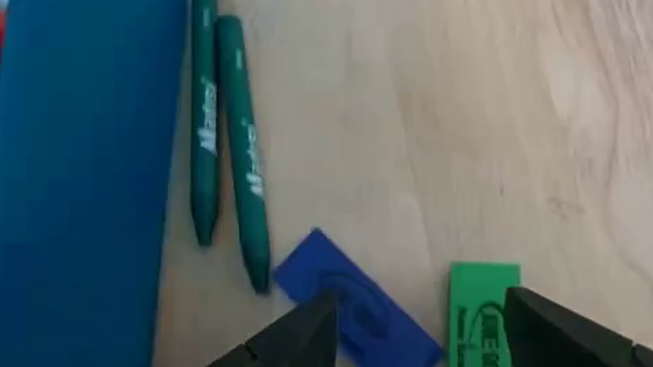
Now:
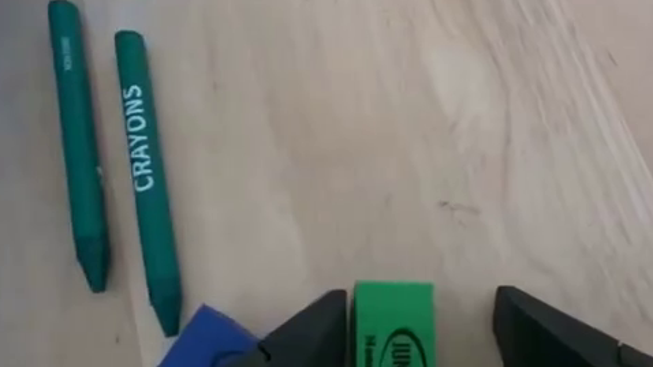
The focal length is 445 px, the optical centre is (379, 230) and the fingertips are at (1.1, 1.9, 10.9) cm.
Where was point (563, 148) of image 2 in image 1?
out of view
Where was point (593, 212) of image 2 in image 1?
out of view
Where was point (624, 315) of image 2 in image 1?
out of view
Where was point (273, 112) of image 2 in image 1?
[400, 99]
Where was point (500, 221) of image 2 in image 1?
[601, 221]
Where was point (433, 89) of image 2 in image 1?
[550, 94]
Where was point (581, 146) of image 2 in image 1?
out of view
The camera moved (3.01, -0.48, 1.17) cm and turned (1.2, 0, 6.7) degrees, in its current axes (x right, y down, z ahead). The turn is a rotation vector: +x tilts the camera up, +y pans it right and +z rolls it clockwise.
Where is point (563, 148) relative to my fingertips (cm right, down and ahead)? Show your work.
Match in image 1: out of view, so can't triangulate
Depth ~ 11.1 cm
Right of the camera = (x - centre x) * depth / focal length = (563 - 379) * 11.1 / 445 = 4.6 cm
Down from the camera = (y - centre y) * depth / focal length = (148 - 230) * 11.1 / 445 = -2.0 cm
Offset = (right, down, depth) - fingertips = (4.6, -2.0, 11.1) - (1.1, 1.9, 10.9) = (3.5, -3.9, 0.2) cm
Between the fingers? no
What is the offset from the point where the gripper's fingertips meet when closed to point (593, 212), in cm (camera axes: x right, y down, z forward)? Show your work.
Match in image 1: out of view, so can't triangulate
Depth ~ 10.8 cm
Right of the camera = (x - centre x) * depth / focal length = (593 - 379) * 10.8 / 445 = 5.2 cm
Down from the camera = (y - centre y) * depth / focal length = (212 - 230) * 10.8 / 445 = -0.4 cm
Offset = (right, down, depth) - fingertips = (5.2, -0.4, 10.8) - (1.1, 1.9, 10.9) = (4.1, -2.3, -0.1) cm
Between the fingers? no
